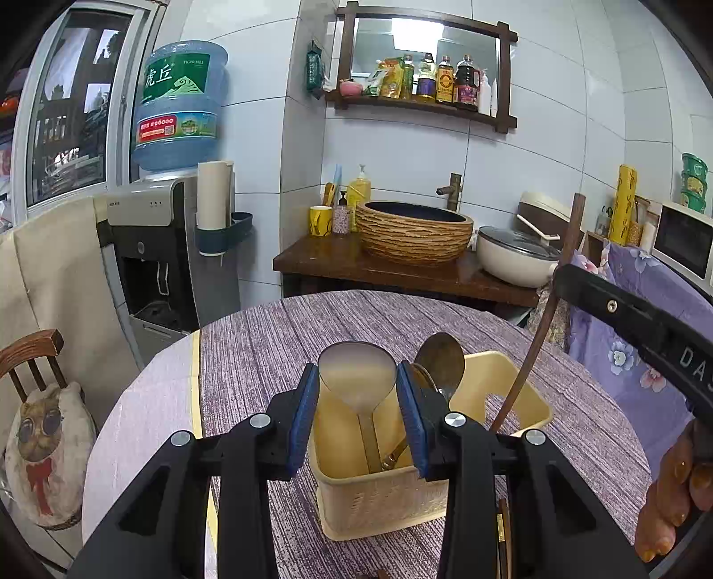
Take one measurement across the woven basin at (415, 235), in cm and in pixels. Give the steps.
Actual size: about 34.1 cm
Edges: (355, 226), (468, 242)
Size in the image = sqrt((468 - 355)^2 + (242 - 226)^2) = 114 px
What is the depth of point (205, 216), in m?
0.56
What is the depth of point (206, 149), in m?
0.59
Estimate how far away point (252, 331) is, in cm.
42.9
